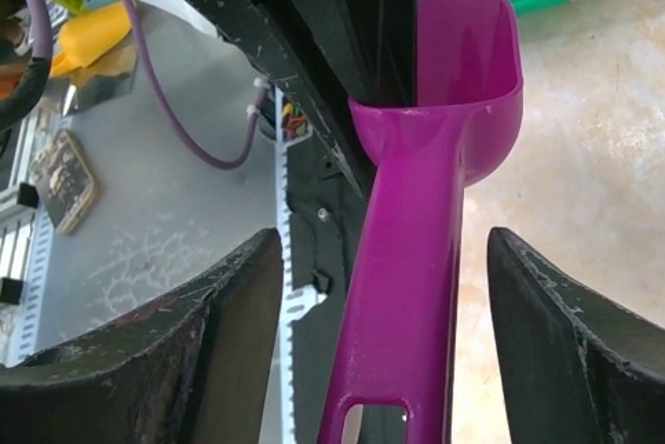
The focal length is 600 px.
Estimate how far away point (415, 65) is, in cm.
22.0
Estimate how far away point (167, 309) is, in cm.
9.3
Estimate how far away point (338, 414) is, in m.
0.11
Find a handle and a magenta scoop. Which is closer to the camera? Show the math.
Handle: pixel (394, 348), depth ≈ 11.4 cm
Magenta scoop: pixel (438, 144), depth ≈ 15.9 cm
Comparison: 11.4 < 15.9
Closer to the camera: handle
